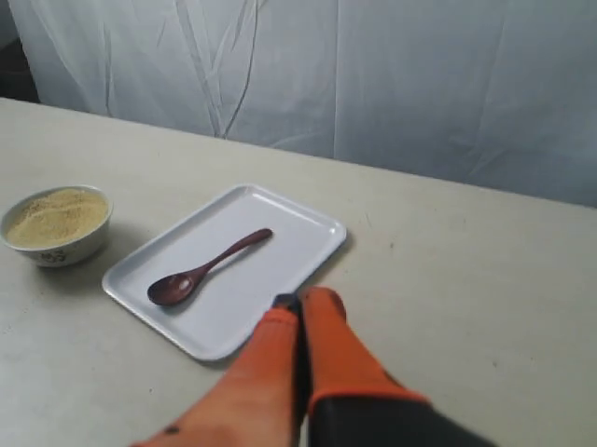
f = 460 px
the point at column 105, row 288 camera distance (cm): 51.7
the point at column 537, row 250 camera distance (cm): 57.5
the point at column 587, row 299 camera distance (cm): 51.0
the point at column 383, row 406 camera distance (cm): 6.8
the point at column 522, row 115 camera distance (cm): 71.2
